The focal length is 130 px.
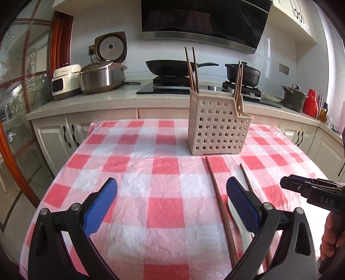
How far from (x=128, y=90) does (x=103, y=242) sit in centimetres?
68.5

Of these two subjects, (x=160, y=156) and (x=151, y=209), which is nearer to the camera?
(x=151, y=209)

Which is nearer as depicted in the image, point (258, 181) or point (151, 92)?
point (258, 181)

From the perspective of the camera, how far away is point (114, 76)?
0.680 meters

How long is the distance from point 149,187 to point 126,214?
0.069 metres

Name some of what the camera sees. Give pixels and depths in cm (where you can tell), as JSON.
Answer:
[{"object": "black pot", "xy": [251, 76], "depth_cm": 61.5}, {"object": "table", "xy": [151, 194], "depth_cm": 22.0}, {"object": "cream perforated utensil caddy", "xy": [218, 127], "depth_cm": 28.6}, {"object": "red flask", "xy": [310, 102]}, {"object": "kitchen counter", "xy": [121, 97], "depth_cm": 49.4}, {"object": "wok", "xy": [172, 67], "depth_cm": 59.6}]

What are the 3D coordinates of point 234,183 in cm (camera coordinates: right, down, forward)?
(5.2, 3.5, 9.8)

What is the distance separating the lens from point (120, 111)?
506 mm

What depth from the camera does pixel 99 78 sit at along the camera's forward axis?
0.603 metres

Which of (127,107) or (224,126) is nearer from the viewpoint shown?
(224,126)

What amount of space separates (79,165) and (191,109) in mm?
311

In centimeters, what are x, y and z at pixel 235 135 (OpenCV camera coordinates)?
(15.4, -1.6, 29.8)

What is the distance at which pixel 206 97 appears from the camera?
25.0cm

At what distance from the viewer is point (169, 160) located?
0.304 m

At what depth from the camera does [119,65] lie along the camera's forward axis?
0.693 m

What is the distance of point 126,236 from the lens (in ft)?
0.479

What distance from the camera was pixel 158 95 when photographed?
0.515 meters

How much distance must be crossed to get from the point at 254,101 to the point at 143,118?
1.959 ft
